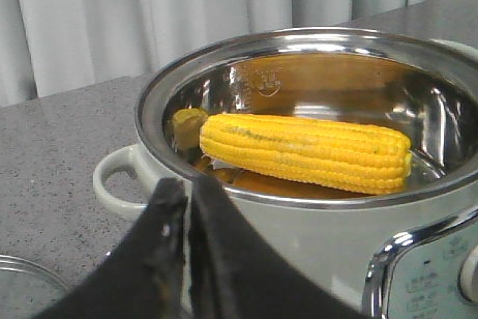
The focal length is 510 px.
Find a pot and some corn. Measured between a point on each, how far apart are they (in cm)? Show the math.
Pot: pixel (418, 257), depth ≈ 24.6 cm
Corn: pixel (350, 156), depth ≈ 35.4 cm
Gap across the image ≈ 3.4 cm
Depth gap = 35.4 − 24.6 = 10.8 cm
Straight-line distance = √(gap across the image² + depth gap²) = √(3.4² + 10.8²) = 11.3 cm
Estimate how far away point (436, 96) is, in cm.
37.4
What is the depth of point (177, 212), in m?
0.10
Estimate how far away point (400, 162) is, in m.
0.34
